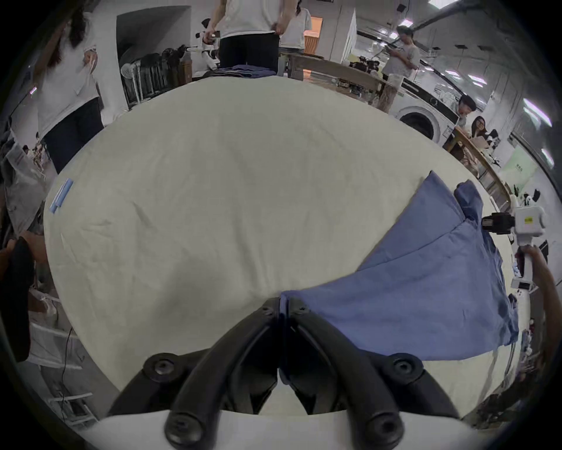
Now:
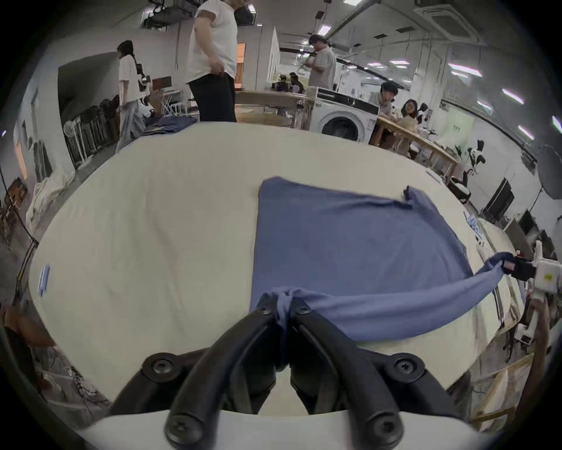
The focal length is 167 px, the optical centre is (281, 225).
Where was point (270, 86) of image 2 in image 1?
[348, 64]
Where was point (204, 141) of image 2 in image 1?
[288, 91]
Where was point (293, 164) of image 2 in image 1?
[388, 139]
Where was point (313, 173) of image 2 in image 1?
[408, 155]
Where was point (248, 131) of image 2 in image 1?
[334, 96]
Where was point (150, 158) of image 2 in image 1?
[225, 92]
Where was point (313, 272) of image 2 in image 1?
[419, 259]
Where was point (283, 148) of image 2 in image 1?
[373, 121]
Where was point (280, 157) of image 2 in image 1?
[373, 127]
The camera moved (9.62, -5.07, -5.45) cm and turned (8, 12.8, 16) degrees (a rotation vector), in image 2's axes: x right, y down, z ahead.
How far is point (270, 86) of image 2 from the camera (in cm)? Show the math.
In image 1: (348, 64)
Lens distortion: too large to triangulate
Estimated depth ≈ 200.0 cm
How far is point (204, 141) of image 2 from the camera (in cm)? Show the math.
In image 1: (288, 91)
Lens distortion: too large to triangulate
Estimated depth ≈ 56.2 cm
